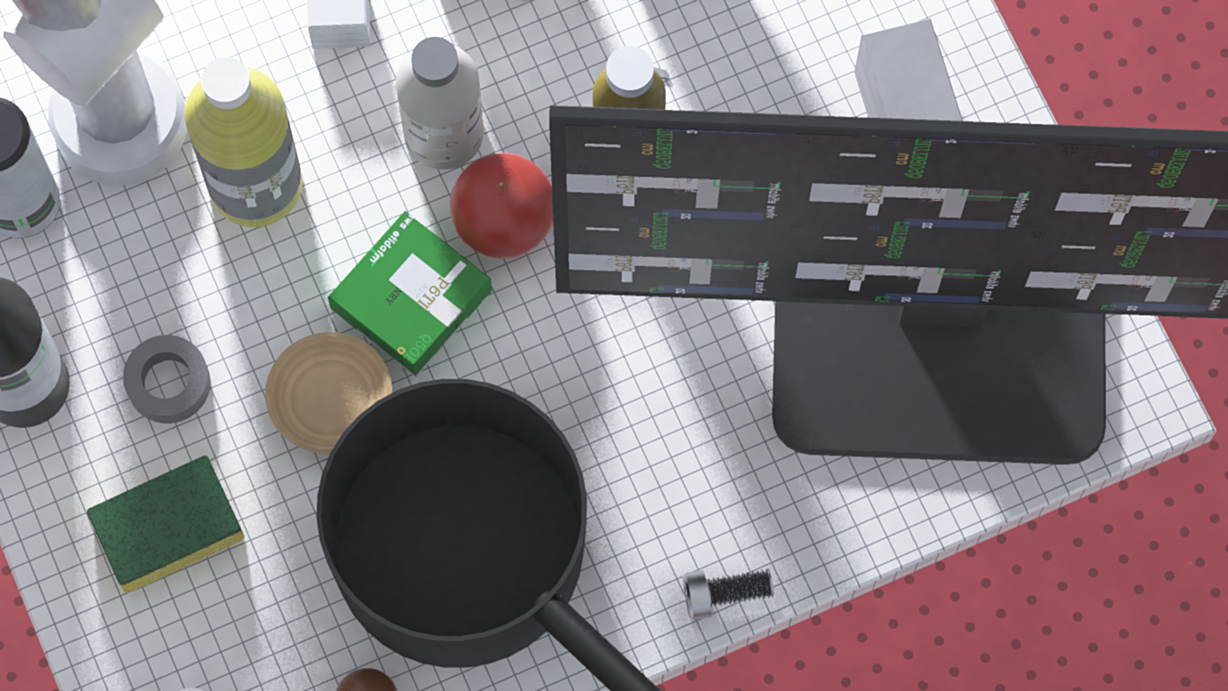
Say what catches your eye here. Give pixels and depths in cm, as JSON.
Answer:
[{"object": "bottle", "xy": [244, 143], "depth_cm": 211.7}, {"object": "box", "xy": [410, 293], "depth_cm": 220.8}]

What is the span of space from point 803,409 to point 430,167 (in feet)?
0.996

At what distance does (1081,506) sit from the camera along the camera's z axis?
301.0 centimetres

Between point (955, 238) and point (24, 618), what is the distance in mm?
1239

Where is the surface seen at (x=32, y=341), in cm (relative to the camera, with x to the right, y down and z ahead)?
(-36.3, -0.2, 208.7)

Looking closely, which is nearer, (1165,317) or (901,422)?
(901,422)

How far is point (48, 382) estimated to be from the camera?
2.159 metres

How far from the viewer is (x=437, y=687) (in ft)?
7.082

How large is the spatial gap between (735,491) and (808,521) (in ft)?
0.169

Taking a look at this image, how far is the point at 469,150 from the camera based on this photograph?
224.8 cm

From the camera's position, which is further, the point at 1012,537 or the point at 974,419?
the point at 1012,537

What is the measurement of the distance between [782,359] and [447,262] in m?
0.231

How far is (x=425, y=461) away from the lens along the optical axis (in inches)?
86.57

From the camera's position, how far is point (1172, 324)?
120.50 inches

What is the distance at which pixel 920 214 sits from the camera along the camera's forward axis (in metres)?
1.983

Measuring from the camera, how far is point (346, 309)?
2.205 m

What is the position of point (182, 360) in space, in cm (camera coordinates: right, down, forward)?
(-28.5, 1.0, 221.1)

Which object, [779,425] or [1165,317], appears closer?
[779,425]
